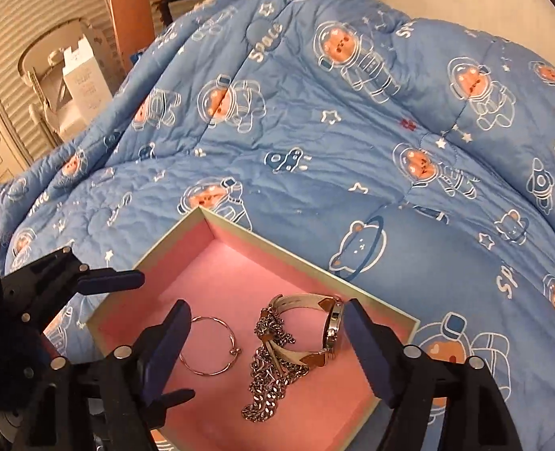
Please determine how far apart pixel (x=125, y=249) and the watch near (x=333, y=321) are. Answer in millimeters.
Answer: 238mm
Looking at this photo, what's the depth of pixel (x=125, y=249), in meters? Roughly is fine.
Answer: 0.25m
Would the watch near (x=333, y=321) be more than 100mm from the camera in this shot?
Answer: yes
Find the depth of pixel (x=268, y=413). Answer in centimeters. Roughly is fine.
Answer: 14cm
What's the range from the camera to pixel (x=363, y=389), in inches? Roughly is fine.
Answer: 5in
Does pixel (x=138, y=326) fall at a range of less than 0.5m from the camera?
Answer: yes
